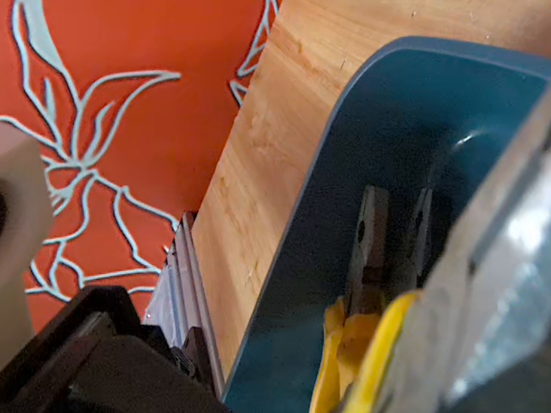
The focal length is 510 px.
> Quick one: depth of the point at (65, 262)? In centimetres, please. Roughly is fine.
Approx. 72 centimetres.
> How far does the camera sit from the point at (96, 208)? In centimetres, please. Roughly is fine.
Approx. 70 centimetres.
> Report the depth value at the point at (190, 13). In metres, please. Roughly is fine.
Approx. 0.62 metres.
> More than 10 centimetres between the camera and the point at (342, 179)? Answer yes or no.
Yes.
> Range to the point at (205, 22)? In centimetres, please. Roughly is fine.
Approx. 62 centimetres.
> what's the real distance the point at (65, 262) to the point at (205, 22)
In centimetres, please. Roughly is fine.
Approx. 34 centimetres.
